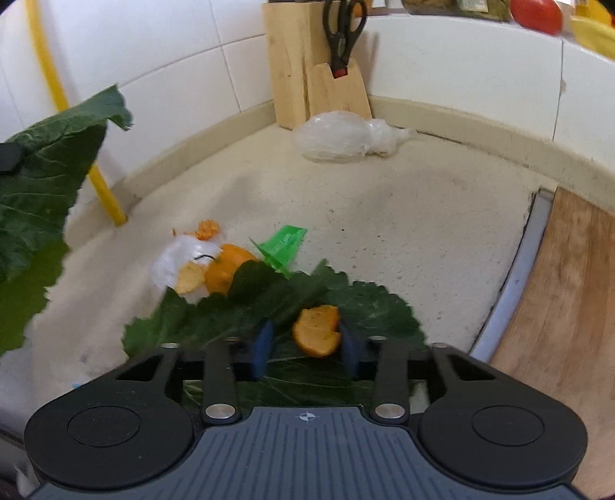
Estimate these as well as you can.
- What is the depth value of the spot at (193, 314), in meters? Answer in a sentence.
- The camera sees the spot at (193, 314) at a depth of 0.178 m.
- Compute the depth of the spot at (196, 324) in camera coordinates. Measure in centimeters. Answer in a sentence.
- The camera sees the spot at (196, 324) at a depth of 16.9 cm.
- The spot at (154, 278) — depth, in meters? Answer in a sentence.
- From where the picture was taken, the spot at (154, 278) is about 0.204 m away.
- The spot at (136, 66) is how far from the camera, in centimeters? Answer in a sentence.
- Relative to the camera, the spot at (136, 66) sits at a depth of 28.7 cm.
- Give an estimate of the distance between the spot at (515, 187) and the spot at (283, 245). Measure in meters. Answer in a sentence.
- Measured in 3D, the distance from the spot at (515, 187) to the spot at (283, 245) is 0.249 m.
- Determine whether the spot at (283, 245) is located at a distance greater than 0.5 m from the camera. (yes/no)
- no
